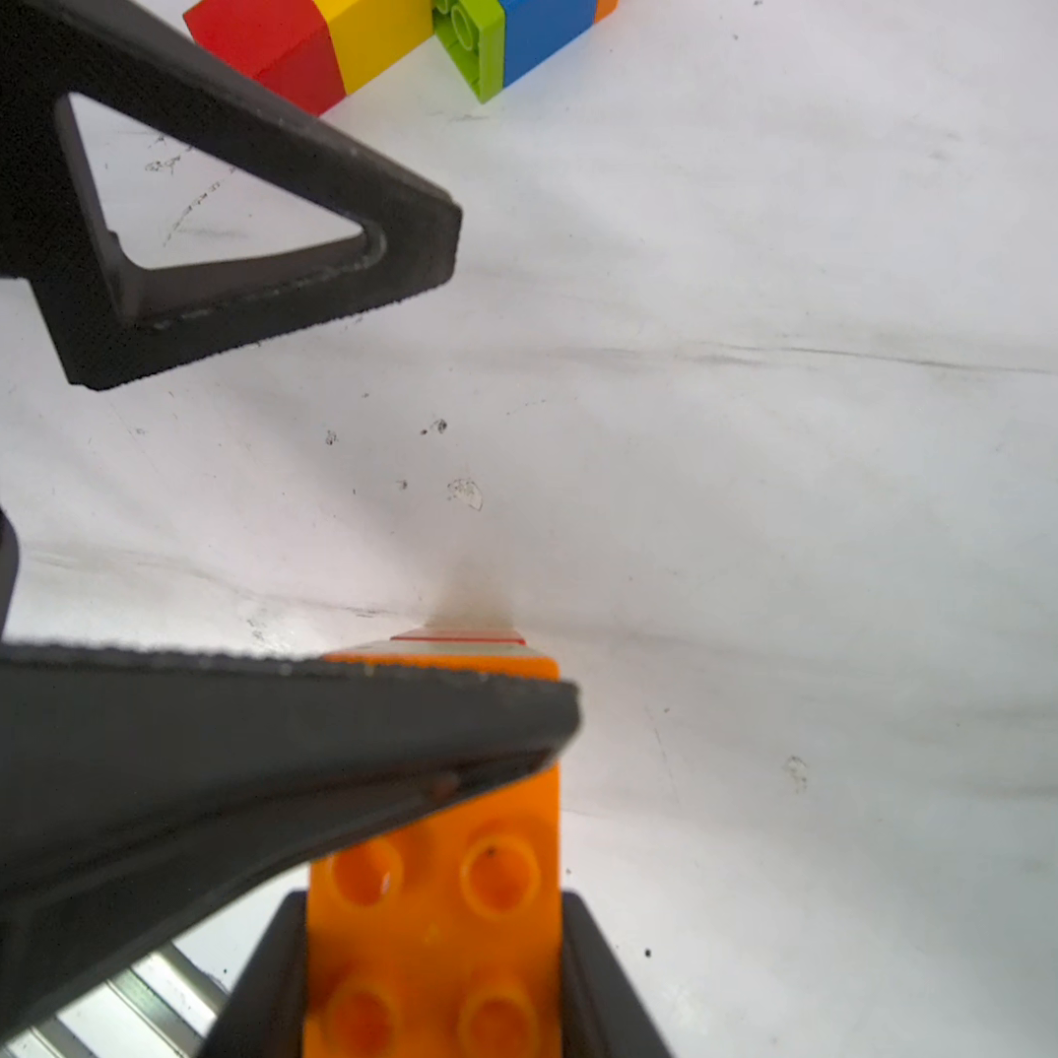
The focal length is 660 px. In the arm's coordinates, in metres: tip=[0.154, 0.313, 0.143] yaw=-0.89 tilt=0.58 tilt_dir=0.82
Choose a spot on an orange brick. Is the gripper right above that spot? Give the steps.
Orange brick: pixel (431, 1024)
Where the gripper would land: (434, 944)
Offset right in the picture ≈ 0.002 m
Offset up in the picture ≈ 0.000 m
Picture right, in the arm's axes = (cos(yaw), sin(yaw)) = (cos(-0.89), sin(-0.89)) = (0.629, -0.777)
Picture up, in the arm's axes = (-sin(yaw), cos(yaw)) = (0.777, 0.629)
Move = offset right × picture right + offset up × picture up = 0.002 × (0.629, -0.777) + 0.000 × (0.777, 0.629) = (0.001, -0.002) m
New position = tip + move = (0.154, 0.313) + (0.001, -0.002) = (0.155, 0.311) m
Distance to move = √(0.001² + (-0.002)²) = 0.002 m
Lined up (within 0.02 m)? 0.002 < 0.02, so yes
